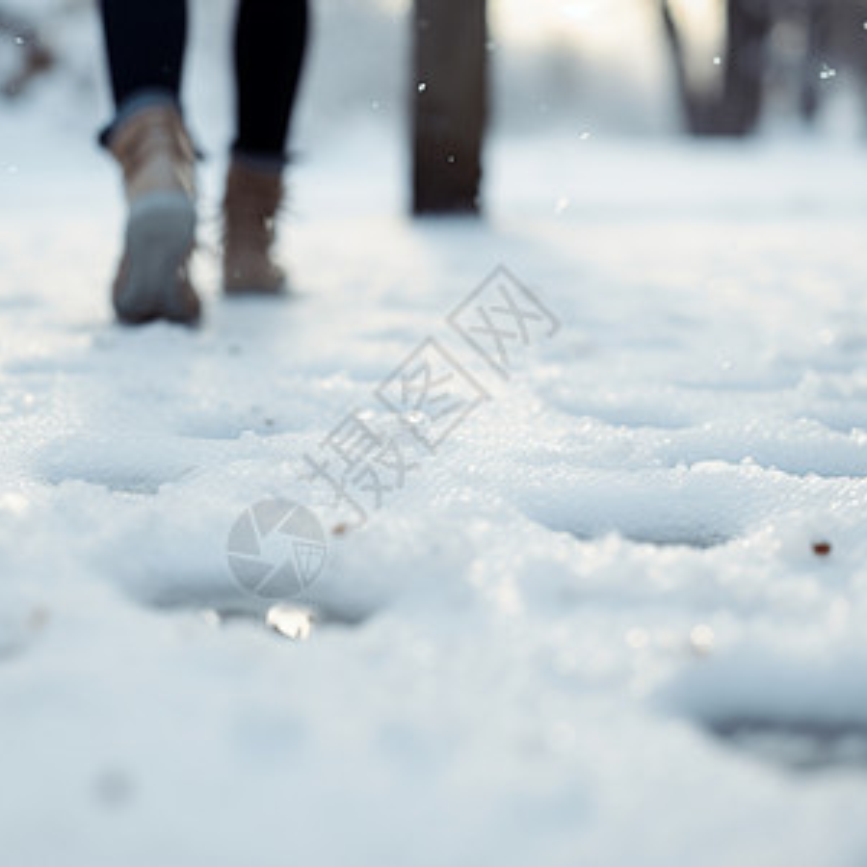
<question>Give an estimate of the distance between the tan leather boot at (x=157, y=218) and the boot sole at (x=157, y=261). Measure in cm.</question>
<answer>Approx. 6.9 cm.</answer>
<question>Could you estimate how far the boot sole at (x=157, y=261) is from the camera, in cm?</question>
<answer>Approx. 212.7 cm.</answer>
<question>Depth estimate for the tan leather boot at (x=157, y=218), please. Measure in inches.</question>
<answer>Approx. 81.7 in.</answer>
